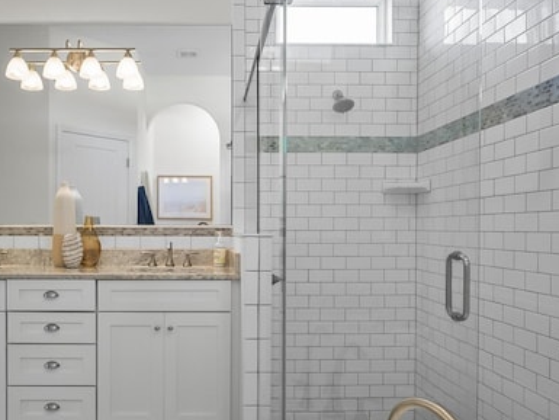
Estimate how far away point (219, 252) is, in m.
3.104
